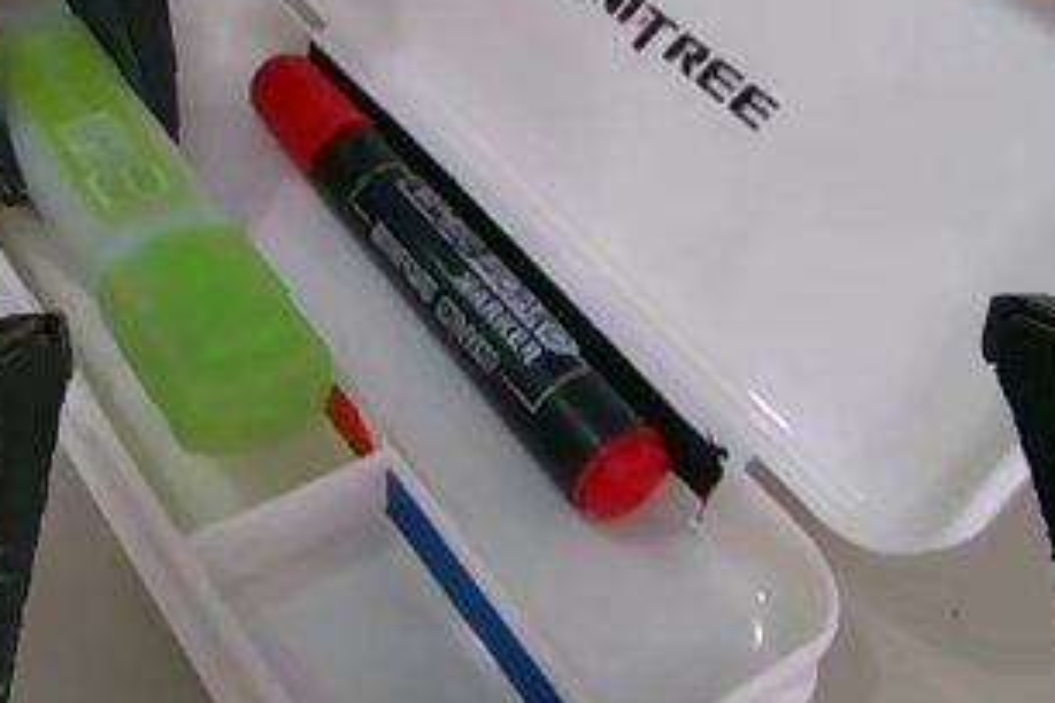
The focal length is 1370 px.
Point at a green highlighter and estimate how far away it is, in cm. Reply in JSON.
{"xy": [212, 332], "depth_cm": 21.8}
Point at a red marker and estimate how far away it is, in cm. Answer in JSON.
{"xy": [487, 315], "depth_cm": 23.0}
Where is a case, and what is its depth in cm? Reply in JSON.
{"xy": [784, 101], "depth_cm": 20.6}
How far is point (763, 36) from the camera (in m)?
0.21
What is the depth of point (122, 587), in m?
0.21
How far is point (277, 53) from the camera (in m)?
0.29
